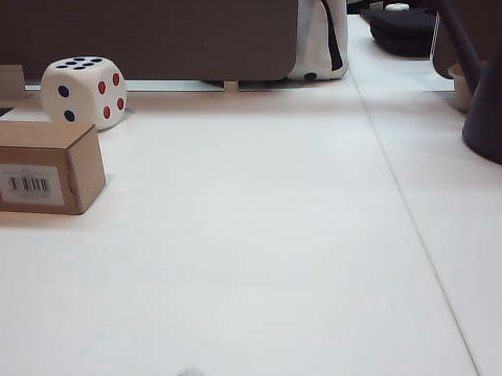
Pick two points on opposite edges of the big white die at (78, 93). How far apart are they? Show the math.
True size: about 10.5 cm
Opposite edges: (42, 93), (126, 93)
Apparent size = 126 - 42 = 84 px
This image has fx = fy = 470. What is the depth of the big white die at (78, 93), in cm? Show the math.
Depth = focal length * true size / apparent size = 470 * 10.5 / 84 = 58.8 cm
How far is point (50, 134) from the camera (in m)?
0.445
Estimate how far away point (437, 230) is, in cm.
40.6
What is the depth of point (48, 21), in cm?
71.8
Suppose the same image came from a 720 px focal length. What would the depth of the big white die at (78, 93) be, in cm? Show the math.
Depth = focal length * true size / apparent size = 720 * 10.5 / 84 = 90.0 cm
